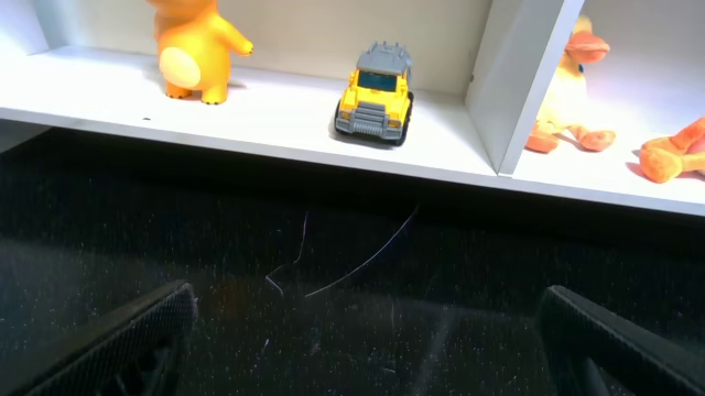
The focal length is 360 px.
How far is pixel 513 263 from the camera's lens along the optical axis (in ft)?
1.146

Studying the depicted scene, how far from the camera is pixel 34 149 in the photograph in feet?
1.421

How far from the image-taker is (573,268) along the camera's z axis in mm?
352

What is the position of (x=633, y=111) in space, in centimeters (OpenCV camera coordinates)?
(32.2, -9.8, 39.5)

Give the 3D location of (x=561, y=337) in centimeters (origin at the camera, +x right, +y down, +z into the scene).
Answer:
(5.3, 3.4, 8.6)

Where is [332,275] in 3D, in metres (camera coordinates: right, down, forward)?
(-0.012, 0.067, 0.312)

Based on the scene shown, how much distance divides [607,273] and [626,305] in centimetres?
4.0

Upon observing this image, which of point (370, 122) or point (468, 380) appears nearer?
point (468, 380)

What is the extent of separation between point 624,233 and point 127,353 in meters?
0.500

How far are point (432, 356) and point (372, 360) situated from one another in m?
0.044

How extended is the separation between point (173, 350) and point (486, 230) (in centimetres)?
35.7

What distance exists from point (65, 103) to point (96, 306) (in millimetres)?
192

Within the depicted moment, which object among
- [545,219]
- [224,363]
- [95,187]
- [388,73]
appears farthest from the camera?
[545,219]

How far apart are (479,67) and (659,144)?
18.7 cm

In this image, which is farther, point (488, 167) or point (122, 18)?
point (122, 18)

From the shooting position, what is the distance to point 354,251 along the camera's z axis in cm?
34.0

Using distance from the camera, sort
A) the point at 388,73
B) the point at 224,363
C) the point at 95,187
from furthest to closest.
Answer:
1. the point at 95,187
2. the point at 388,73
3. the point at 224,363

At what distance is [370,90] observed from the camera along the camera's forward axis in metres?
0.297

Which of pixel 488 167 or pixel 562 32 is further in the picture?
pixel 488 167

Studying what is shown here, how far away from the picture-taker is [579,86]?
0.350m

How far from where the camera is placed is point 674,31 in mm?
353

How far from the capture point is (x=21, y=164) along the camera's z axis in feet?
1.322

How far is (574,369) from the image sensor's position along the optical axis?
0.270ft
